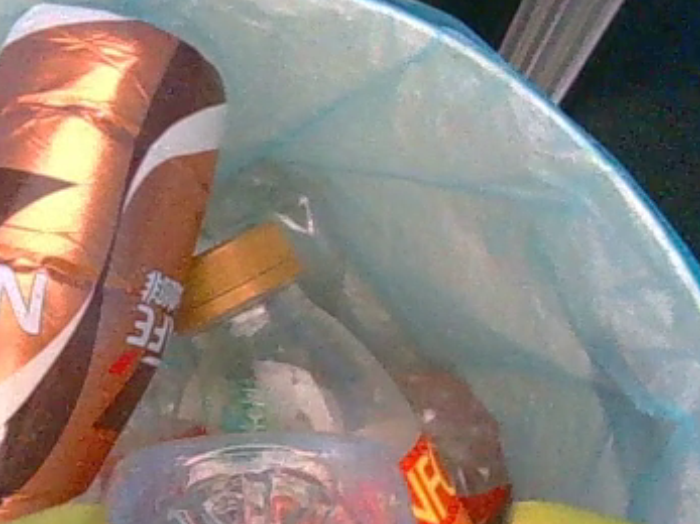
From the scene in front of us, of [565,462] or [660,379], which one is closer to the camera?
[660,379]

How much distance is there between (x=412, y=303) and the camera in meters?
0.270

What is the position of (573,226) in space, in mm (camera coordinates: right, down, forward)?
(57, -9, 205)

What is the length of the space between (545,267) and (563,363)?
0.091 feet

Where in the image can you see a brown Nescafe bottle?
[53, 321]

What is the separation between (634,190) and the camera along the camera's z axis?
19.6 cm

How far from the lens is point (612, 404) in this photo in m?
0.205

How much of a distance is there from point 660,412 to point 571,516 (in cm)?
11.4

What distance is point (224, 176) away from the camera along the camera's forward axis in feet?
0.866

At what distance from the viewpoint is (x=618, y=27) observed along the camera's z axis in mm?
471

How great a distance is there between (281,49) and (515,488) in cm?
15.4

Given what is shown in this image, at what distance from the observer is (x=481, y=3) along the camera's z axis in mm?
486

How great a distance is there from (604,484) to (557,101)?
0.377 meters

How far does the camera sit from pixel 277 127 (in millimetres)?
245

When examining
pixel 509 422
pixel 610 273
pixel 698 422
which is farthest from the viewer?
pixel 509 422

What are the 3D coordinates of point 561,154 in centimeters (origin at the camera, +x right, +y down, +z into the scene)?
(5.3, -2.7, 20.2)

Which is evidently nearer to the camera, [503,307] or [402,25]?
[402,25]

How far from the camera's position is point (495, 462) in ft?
0.850
